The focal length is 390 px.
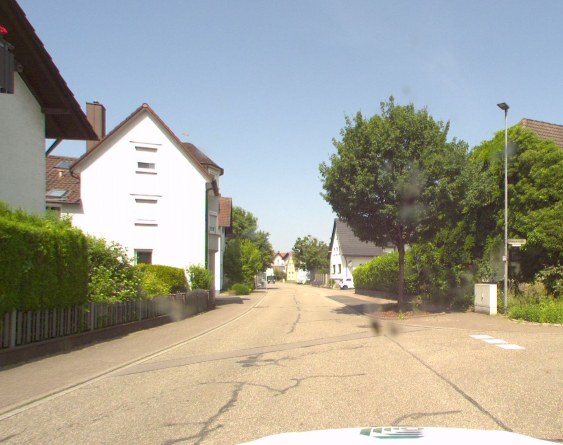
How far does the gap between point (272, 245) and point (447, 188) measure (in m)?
50.3

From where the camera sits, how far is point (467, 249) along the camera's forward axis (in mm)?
19411

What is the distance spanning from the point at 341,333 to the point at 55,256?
254 inches

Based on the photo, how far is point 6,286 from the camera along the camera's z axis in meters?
8.39

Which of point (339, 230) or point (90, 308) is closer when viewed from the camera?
point (90, 308)

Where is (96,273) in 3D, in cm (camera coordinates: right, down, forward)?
(-475, 146, 1231)

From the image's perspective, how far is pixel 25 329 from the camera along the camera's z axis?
349 inches

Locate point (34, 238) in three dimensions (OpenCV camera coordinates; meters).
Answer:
(-4.48, 0.39, 9.06)

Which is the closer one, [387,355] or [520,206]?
[387,355]

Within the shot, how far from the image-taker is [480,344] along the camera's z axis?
7.92 metres

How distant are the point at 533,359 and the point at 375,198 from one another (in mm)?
8519

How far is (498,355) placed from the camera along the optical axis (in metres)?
6.62

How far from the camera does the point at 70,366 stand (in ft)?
26.1

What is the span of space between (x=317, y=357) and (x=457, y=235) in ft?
50.4

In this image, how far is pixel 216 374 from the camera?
663 cm

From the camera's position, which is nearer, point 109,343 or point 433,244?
point 109,343

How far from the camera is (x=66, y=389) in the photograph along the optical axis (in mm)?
6578

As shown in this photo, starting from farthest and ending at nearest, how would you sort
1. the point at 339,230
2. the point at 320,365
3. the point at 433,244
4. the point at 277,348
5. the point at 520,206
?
the point at 339,230, the point at 433,244, the point at 520,206, the point at 277,348, the point at 320,365

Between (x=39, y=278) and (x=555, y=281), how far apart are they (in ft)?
48.8

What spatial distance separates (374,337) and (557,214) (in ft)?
28.7

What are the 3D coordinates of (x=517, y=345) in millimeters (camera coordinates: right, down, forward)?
(5254, 2650, 7631)

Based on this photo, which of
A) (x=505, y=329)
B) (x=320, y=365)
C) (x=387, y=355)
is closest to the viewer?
(x=320, y=365)

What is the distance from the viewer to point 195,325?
14032 millimetres
